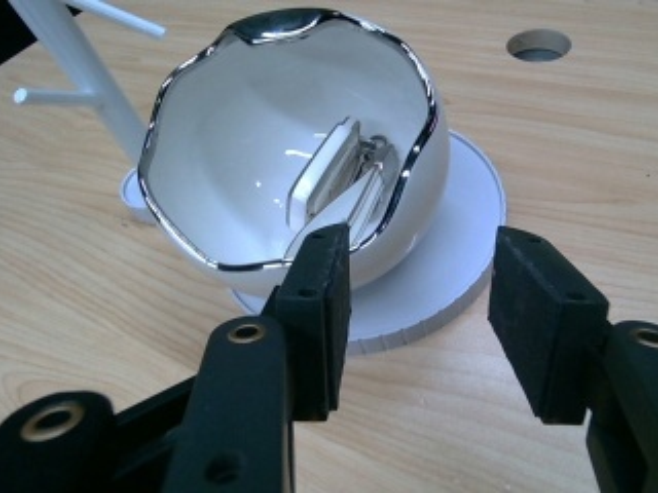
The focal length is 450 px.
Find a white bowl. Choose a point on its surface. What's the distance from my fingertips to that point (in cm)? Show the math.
Where the fingertips would meet: at (421, 272), depth ≈ 11.2 cm
White bowl: at (303, 70), depth ≈ 22.9 cm
Ahead = object depth − fingertip depth = 22.9 − 11.2 = 11.7 cm
Right of the fingertips ≈ -5.1 cm
Down from the fingertips ≈ -9.7 cm
Distance = √(ahead² + right² + down²) = √(11.7² + (-5.1)² + (-9.7)²) = 16.0 cm
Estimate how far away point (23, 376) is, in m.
0.24
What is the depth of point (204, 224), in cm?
22.0
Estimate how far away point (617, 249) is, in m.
0.23
